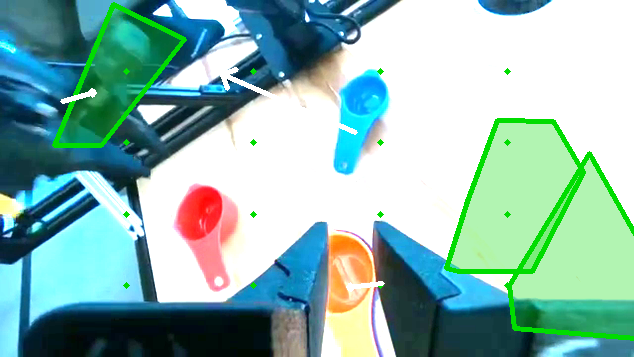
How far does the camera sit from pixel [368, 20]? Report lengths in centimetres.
50.2
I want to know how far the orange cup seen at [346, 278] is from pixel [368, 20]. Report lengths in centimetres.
39.0
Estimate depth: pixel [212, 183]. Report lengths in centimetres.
48.7
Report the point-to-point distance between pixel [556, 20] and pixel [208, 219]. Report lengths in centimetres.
49.1
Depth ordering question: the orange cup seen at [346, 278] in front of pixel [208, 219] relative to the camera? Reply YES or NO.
YES
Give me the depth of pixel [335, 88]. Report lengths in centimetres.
47.5
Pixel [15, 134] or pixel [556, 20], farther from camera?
pixel [556, 20]
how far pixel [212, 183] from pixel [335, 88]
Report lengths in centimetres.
23.4
